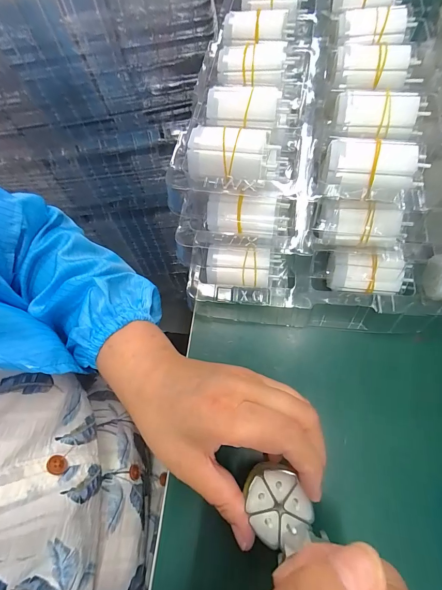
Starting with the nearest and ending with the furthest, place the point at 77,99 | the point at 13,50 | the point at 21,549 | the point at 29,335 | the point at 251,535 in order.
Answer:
the point at 21,549 < the point at 251,535 < the point at 29,335 < the point at 13,50 < the point at 77,99

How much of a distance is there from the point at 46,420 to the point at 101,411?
70 mm

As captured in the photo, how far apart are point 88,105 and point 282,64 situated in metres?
0.304

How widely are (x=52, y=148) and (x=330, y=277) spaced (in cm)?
48.3

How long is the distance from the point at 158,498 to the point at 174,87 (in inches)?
19.69

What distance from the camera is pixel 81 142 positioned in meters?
0.489

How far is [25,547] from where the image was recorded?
0.154 m

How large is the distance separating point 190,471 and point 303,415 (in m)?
0.077

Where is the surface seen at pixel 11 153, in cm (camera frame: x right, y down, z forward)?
(-33.6, -22.6, 49.9)

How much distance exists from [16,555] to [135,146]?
20.25 inches

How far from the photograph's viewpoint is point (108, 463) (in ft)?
0.830

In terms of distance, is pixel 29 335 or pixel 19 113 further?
pixel 19 113

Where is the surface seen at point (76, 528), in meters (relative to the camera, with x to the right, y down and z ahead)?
(-0.086, 0.139, 0.185)

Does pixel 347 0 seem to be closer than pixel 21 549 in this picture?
No

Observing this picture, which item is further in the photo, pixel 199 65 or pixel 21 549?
pixel 199 65

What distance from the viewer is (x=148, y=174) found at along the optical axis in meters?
0.554

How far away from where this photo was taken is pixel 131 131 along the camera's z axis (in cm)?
48.2

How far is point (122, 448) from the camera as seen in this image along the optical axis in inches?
10.50

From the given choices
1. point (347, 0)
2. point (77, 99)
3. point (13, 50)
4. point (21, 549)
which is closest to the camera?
point (21, 549)

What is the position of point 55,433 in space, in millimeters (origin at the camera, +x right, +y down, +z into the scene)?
(-113, 95, 213)

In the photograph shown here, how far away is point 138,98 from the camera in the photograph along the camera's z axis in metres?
0.434

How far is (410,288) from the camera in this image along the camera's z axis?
0.268 meters

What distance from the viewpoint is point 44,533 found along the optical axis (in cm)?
16.4
